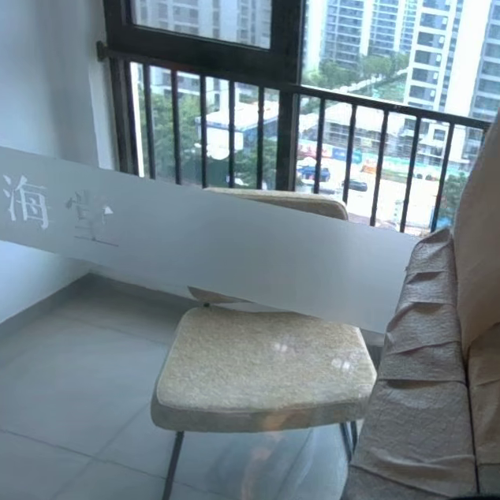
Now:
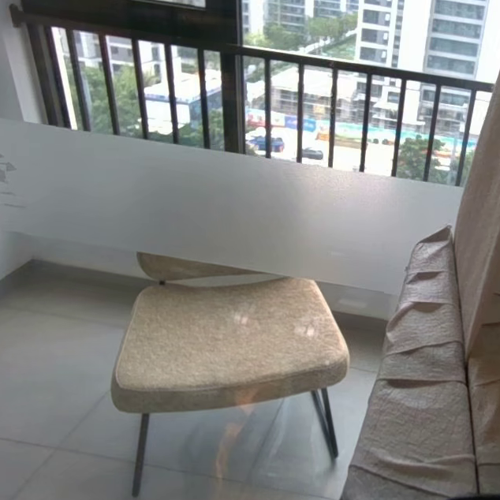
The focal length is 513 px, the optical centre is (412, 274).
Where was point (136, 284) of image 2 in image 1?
[182, 304]
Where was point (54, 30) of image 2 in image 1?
[133, 65]
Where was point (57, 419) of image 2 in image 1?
[97, 428]
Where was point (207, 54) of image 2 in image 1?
[267, 90]
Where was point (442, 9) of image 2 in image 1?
[492, 53]
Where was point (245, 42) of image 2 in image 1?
[303, 80]
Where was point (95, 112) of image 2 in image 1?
[157, 135]
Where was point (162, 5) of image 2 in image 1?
[229, 46]
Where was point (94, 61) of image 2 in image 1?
[160, 89]
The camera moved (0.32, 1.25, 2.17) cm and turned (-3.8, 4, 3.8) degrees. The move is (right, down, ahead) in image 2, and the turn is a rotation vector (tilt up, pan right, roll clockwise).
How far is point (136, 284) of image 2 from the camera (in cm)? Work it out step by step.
Match in image 1: (182, 304)
Lens distortion: small
Without the rotation = (182, 304) rotated by (3.8, -4, -3.8) degrees = (140, 287)
Parallax in x = 140 − 136 = 4 px, too small to triangulate
Estimated depth ≈ 215.1 cm
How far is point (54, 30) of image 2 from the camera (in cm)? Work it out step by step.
Match in image 1: (133, 65)
Lens distortion: small
Without the rotation = (133, 65) rotated by (3.8, -4, -3.8) degrees = (60, 36)
Parallax in x = 60 − 54 = 6 px, too small to triangulate
Estimated depth ≈ 183.4 cm
